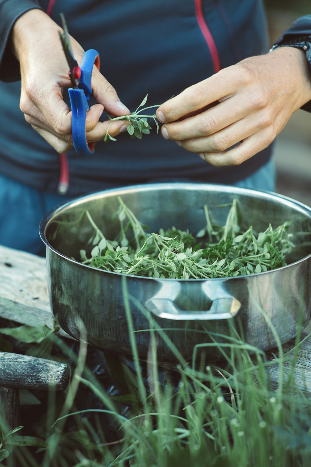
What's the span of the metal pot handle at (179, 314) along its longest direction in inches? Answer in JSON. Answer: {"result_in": 3.4}
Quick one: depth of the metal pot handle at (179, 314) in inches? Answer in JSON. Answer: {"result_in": 25.6}
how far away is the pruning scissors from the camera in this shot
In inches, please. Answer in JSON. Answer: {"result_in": 27.7}
